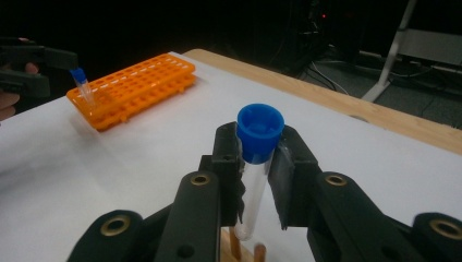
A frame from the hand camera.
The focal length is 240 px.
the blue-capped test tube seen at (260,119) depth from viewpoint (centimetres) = 9
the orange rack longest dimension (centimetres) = 23
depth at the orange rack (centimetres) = 46
